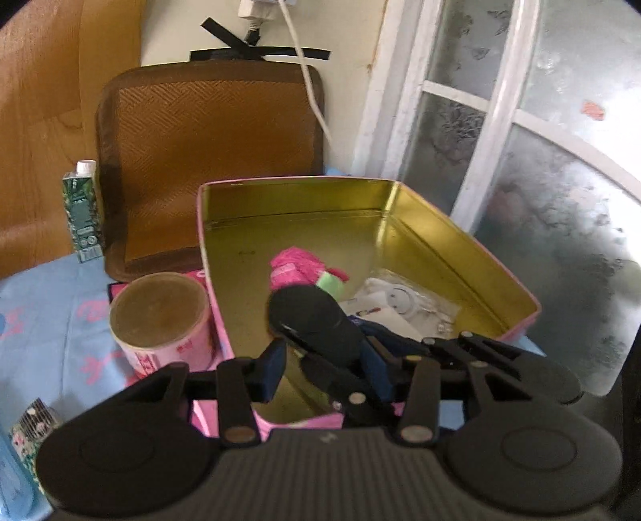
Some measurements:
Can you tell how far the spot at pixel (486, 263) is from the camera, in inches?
12.5 inches
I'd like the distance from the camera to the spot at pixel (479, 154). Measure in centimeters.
35.7 centimeters
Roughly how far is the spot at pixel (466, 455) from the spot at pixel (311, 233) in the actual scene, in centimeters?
36.2 centimeters
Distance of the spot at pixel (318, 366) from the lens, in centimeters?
13.7 centimeters
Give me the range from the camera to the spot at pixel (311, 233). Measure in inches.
15.5 inches
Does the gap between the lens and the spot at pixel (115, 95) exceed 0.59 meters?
no
